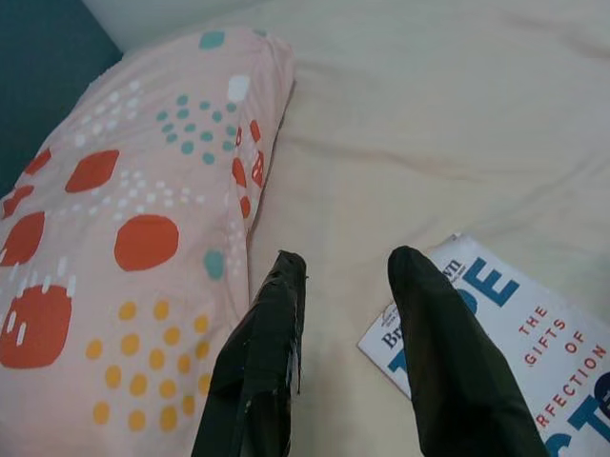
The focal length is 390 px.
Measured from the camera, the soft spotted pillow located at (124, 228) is 0.339 meters away.
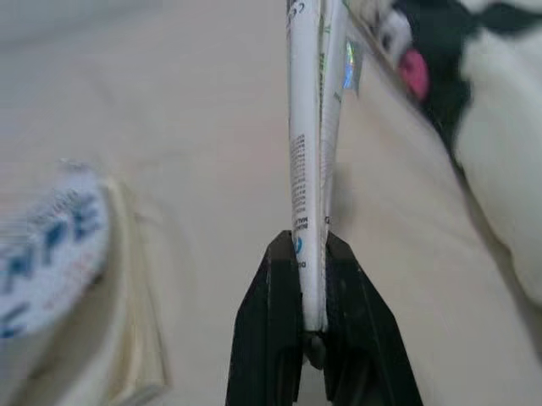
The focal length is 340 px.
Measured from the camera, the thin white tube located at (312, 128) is 0.097 meters away.
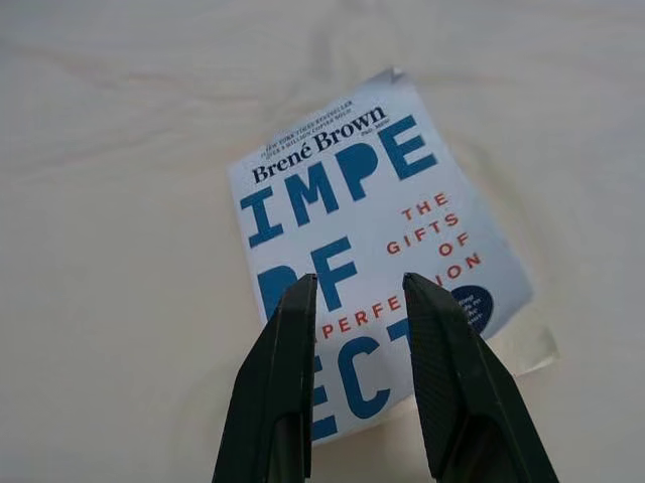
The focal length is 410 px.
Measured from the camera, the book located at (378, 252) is 0.228 meters away.
